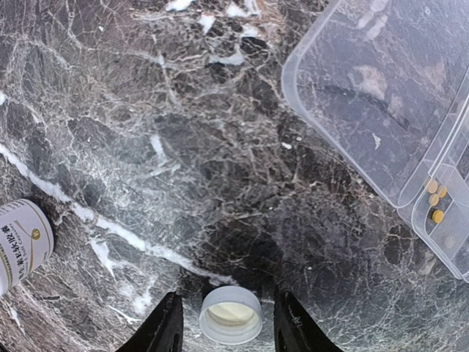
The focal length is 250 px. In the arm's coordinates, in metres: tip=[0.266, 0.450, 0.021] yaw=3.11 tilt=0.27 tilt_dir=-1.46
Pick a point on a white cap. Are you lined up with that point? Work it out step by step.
White cap: at (230, 320)
Spot straight below the gripper: (228, 304)
Gap right in the image ≈ 0.000 m
Gap up in the image ≈ -0.007 m
Image right, in the arm's axes = (cos(yaw), sin(yaw)) = (cos(3.11), sin(3.11)) = (-1.000, 0.032)
Image up, in the arm's axes = (-sin(yaw), cos(yaw)) = (-0.032, -1.000)
Move = gap right × image right + gap up × image up = 0.000 × (-1.000, 0.032) + (-0.007) × (-0.032, -1.000) = (0.000, 0.007) m
Target = tip + move = (0.266, 0.450) + (0.000, 0.007) = (0.266, 0.457) m
Length of the move = √(0.000² + 0.007²) = 0.007 m
Lined up (within 0.02 m)? 0.007 < 0.02, so yes
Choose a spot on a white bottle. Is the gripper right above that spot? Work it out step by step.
White bottle: at (26, 237)
Spot straight below the gripper: (228, 304)
Gap right in the image ≈ -0.084 m
Gap up in the image ≈ 0.028 m
Image right, in the arm's axes = (cos(yaw), sin(yaw)) = (cos(3.11), sin(3.11)) = (-1.000, 0.032)
Image up, in the arm's axes = (-sin(yaw), cos(yaw)) = (-0.032, -1.000)
Move = gap right × image right + gap up × image up = -0.084 × (-1.000, 0.032) + 0.028 × (-0.032, -1.000) = (0.083, -0.031) m
Target = tip + move = (0.266, 0.450) + (0.083, -0.031) = (0.349, 0.419) m
Length of the move = √(0.083² + (-0.031)²) = 0.089 m
Lined up (within 0.02 m)? 0.089 ≥ 0.02, so no
